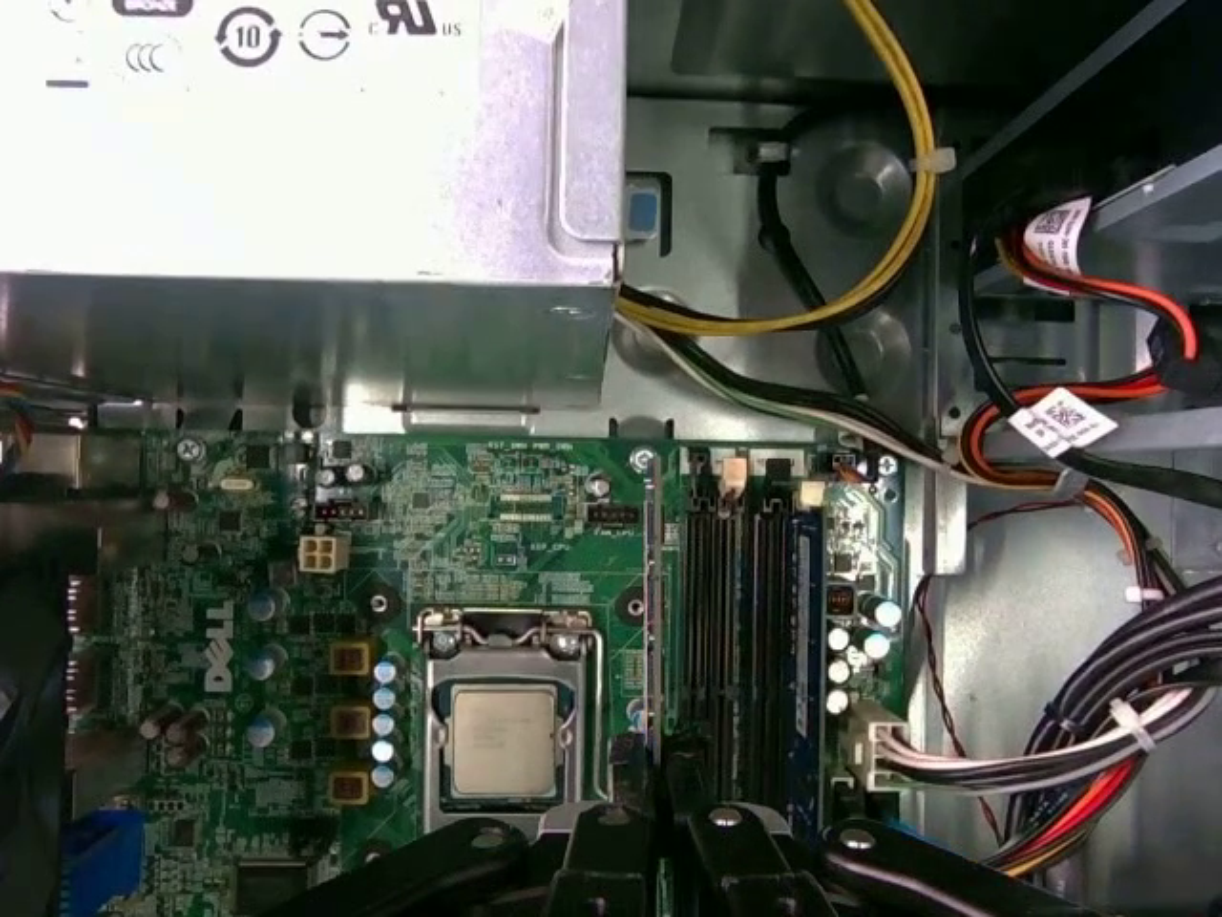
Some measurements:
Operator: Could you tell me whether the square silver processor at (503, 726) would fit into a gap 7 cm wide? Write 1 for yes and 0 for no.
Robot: 1
